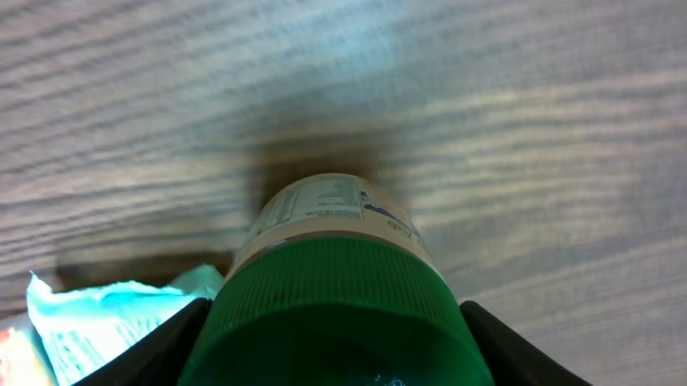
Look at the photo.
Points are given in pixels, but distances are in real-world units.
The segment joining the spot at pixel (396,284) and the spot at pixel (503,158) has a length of 10.2 cm.
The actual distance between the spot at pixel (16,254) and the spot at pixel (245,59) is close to 12.8 cm.
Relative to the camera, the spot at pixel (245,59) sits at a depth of 13.4 cm.
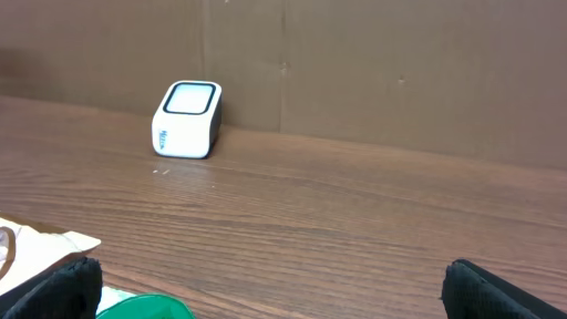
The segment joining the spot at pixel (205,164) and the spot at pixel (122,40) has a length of 32.9 cm.
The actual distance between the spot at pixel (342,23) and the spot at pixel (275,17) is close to 10.9 cm.
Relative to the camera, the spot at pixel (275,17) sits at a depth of 57.1 cm.
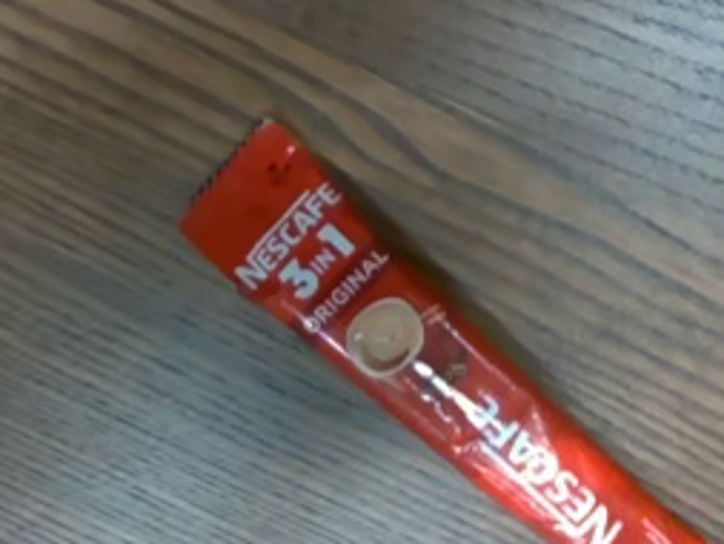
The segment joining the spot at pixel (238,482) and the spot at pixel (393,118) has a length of 10.0 cm.
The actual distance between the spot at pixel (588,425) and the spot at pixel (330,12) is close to 11.3 cm.
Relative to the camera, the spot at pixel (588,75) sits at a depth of 20.2 cm.
